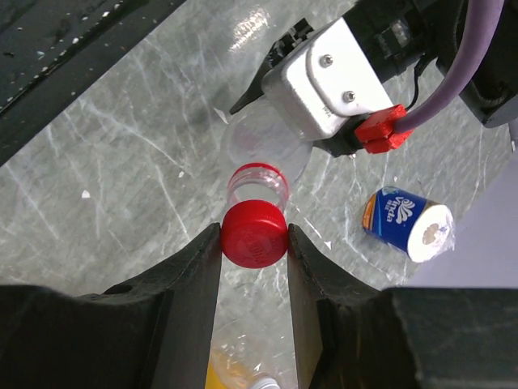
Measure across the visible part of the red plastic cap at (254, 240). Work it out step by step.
True size ≈ 3.2 cm
Opposite edges: (254, 200), (254, 268)
Size in the image = 268 - 200 = 68 px
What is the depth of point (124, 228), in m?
0.377
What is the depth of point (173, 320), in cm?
7.4
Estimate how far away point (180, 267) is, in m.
0.093
